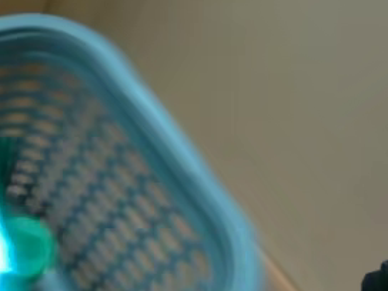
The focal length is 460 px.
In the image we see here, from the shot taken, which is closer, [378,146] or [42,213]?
[42,213]

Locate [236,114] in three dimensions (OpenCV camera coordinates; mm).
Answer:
(61, -46, 692)

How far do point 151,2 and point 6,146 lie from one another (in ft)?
1.17

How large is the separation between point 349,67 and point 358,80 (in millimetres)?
19

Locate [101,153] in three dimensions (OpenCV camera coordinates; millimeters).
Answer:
(-87, 7, 432)

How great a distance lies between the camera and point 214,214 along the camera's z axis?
14.33 inches

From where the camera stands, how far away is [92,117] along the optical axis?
0.43 meters

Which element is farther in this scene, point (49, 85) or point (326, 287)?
point (326, 287)

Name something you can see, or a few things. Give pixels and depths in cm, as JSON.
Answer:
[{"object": "basket", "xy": [127, 77], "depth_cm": 39.3}]

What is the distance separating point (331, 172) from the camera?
0.63 meters

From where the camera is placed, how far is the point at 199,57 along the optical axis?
69.4 centimetres

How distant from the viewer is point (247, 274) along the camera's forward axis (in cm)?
34.0

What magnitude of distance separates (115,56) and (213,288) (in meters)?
0.21

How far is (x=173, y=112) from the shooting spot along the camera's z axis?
77.2cm

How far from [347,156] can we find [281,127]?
0.09 meters

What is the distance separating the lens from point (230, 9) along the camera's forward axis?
0.63 metres

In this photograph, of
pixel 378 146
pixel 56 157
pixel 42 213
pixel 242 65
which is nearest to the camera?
pixel 56 157

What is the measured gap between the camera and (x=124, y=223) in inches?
17.10
